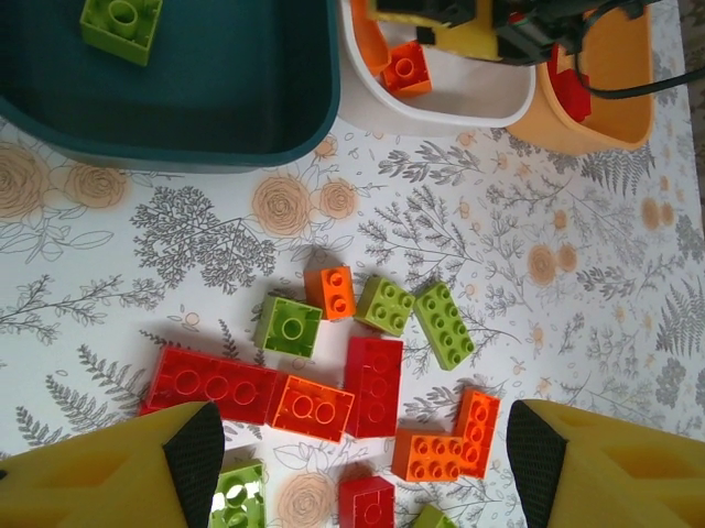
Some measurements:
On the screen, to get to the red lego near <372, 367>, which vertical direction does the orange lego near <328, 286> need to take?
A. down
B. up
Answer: A
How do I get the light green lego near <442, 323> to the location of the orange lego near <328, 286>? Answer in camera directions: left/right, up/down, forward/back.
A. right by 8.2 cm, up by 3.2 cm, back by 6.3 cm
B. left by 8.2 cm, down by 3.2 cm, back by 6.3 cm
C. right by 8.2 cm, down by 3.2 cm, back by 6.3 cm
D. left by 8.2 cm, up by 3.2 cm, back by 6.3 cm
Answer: D
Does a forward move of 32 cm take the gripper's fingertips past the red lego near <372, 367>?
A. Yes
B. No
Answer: A
